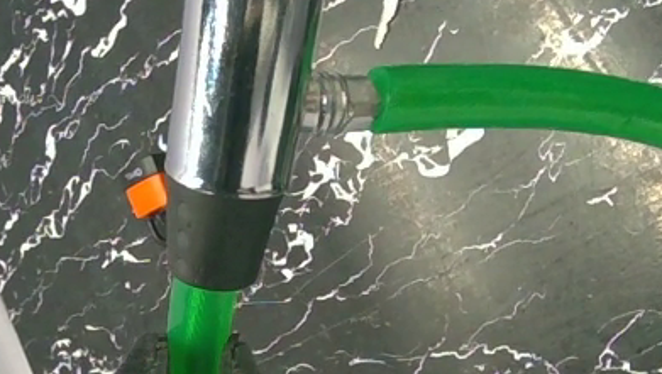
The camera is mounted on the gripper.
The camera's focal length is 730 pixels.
The surface at (446, 373) vs the surface at (637, 53), which is nearer the lens?
surface at (637, 53)
The surface at (293, 75) vs the surface at (131, 315), which is nearer the lens?
surface at (293, 75)
The surface at (137, 180) vs the surface at (280, 41), which is nearer the lens?
surface at (280, 41)
distance camera the surface at (78, 322)
Answer in cm.
66.7
